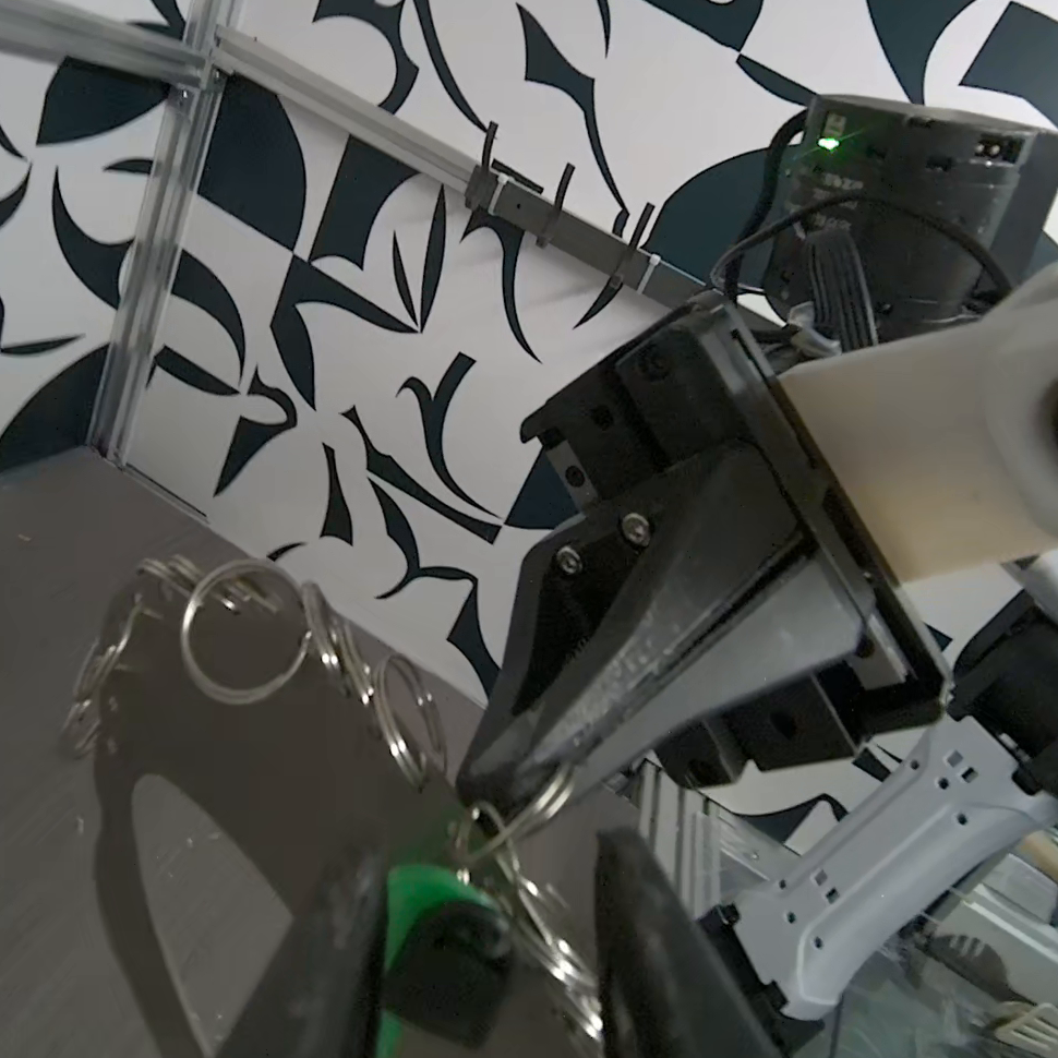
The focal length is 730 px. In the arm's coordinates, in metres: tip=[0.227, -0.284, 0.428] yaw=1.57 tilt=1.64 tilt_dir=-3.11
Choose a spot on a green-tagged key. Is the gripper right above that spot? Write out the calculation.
Green-tagged key: at (432, 911)
Where the gripper would land: below the image
Gap right in the image ≈ -0.002 m
Gap up in the image ≈ 0.004 m
Image right, in the arm's axes = (cos(yaw), sin(yaw)) = (cos(1.57), sin(1.57)) = (0.001, 1.000)
Image up, in the arm's axes = (-sin(yaw), cos(yaw)) = (-1.000, 0.001)
Move = gap right × image right + gap up × image up = -0.002 × (0.001, 1.000) + 0.004 × (-1.000, 0.001) = (-0.004, -0.002) m
Goal = tip + move = (0.227, -0.284) + (-0.004, -0.002) = (0.223, -0.286) m
Distance to move = √((-0.004)² + (-0.002)²) = 0.004 m
Lined up (within 0.02 m)? 0.004 < 0.02, so yes
